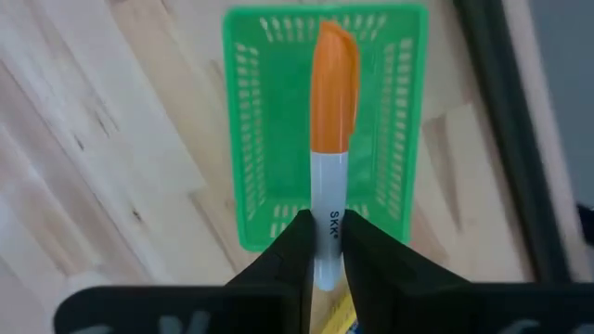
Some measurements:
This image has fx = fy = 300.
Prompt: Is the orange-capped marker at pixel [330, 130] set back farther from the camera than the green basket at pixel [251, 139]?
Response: No

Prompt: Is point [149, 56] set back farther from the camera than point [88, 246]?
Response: No

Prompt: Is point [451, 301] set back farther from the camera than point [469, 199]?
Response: No

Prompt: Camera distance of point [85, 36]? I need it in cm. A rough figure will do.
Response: 23

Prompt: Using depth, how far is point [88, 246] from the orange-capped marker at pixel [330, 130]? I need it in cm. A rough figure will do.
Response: 29

